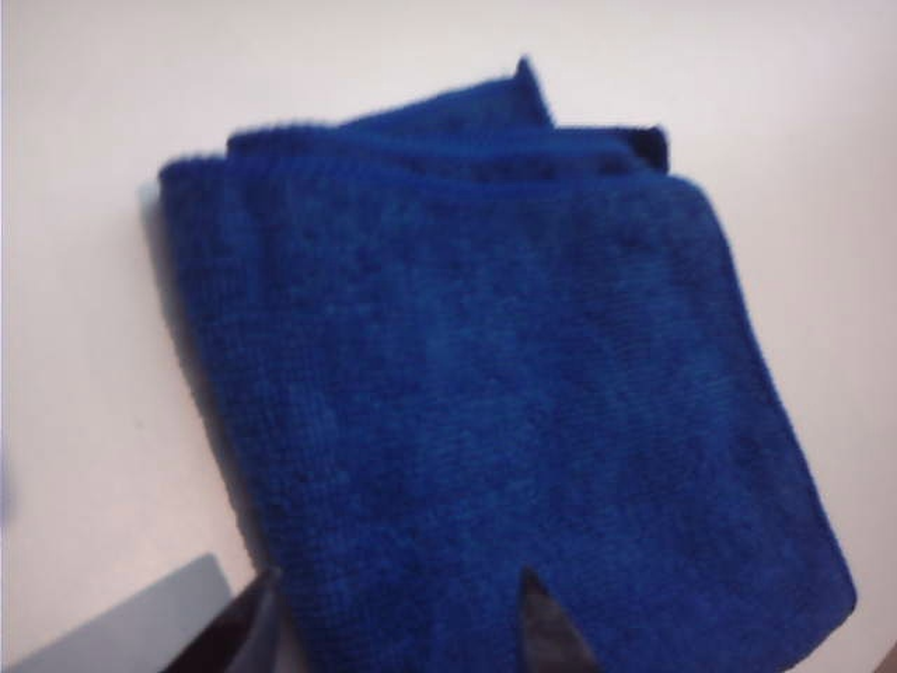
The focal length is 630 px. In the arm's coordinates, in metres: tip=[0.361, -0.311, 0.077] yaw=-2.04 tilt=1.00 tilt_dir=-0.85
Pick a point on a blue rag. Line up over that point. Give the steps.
Blue rag: at (491, 380)
Where the gripper would land: (327, 592)
Gap right in the picture ~ 0.035 m
Gap up in the picture ~ 0.047 m
Picture right, in the arm's axes = (cos(yaw), sin(yaw)) = (cos(-2.04), sin(-2.04)) = (-0.452, -0.892)
Picture up, in the arm's axes = (-sin(yaw), cos(yaw)) = (0.892, -0.452)
Move = gap right * picture right + gap up * picture up = 0.035 * (-0.452, -0.892) + 0.047 * (0.892, -0.452) = (0.026, -0.052) m
Goal = tip + move = (0.361, -0.311) + (0.026, -0.052) = (0.387, -0.363) m
Length of the move = sqrt(0.026**2 + (-0.052)**2) = 0.058 m
Lined up before moving (within 0.02 m)? 0.058 >= 0.02, so no
